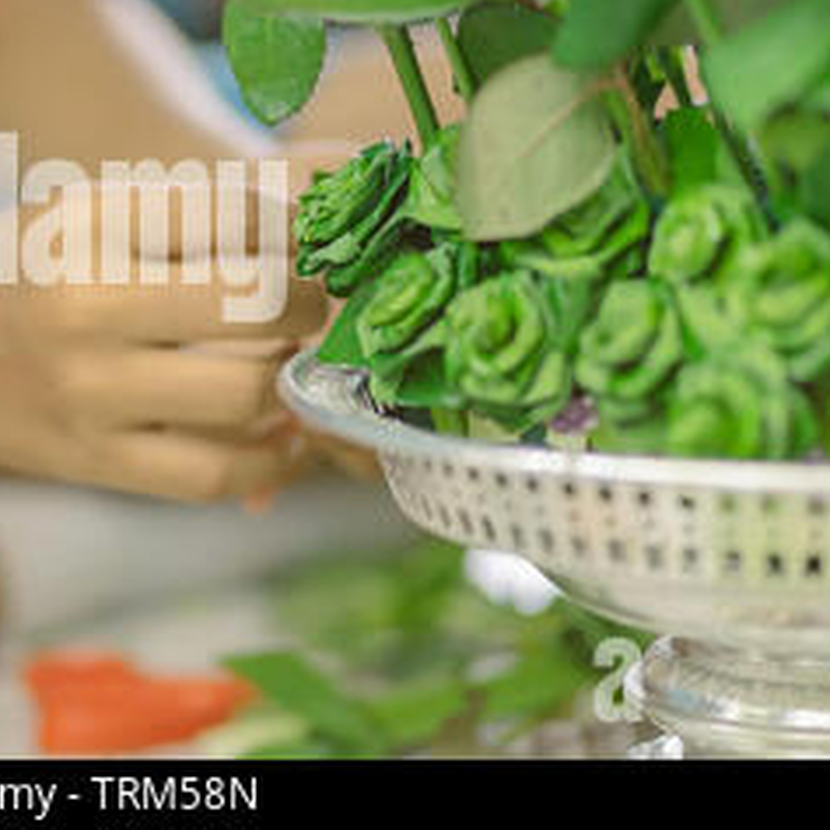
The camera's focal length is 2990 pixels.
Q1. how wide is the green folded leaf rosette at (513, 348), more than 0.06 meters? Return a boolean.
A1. false

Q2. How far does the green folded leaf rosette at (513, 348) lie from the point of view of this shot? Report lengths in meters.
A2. roughly 0.759 meters

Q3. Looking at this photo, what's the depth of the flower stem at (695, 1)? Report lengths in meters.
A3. roughly 0.741 meters

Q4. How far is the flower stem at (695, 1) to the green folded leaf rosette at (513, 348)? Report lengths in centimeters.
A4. roughly 9.8 centimeters

